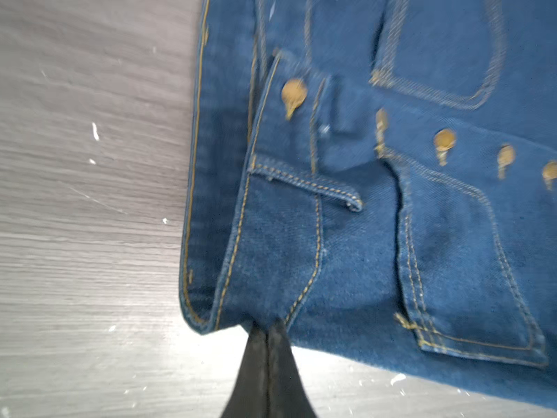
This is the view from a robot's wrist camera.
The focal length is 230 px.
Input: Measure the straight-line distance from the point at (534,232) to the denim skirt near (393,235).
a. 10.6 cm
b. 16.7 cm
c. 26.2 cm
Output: b.
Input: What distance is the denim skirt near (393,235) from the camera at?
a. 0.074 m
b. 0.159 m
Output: b.
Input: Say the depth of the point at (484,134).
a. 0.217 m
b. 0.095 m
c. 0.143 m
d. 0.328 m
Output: a.
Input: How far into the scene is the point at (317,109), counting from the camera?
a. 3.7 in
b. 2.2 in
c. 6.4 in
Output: c.
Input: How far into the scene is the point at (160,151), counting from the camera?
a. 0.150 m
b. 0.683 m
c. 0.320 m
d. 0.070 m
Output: a.
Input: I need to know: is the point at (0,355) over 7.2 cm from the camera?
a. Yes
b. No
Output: a.
